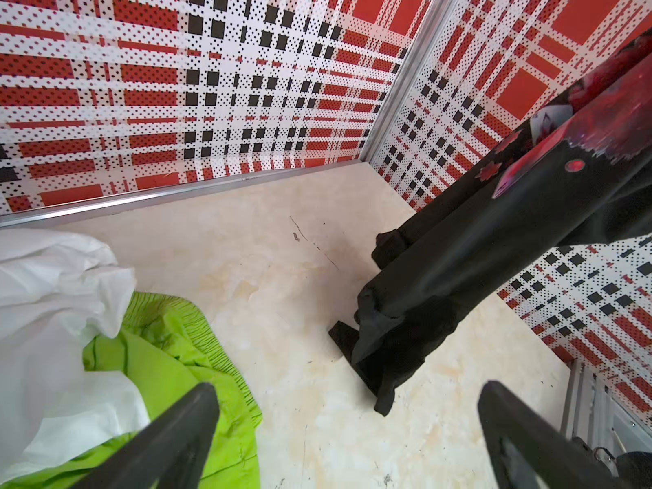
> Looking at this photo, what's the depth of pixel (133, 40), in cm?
35.4 centimetres
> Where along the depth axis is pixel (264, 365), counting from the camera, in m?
0.372 metres
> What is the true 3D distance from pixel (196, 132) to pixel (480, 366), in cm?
65.2 centimetres
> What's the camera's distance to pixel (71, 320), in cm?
22.2 centimetres
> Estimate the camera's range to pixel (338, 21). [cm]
49.3 centimetres
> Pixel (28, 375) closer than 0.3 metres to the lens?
yes
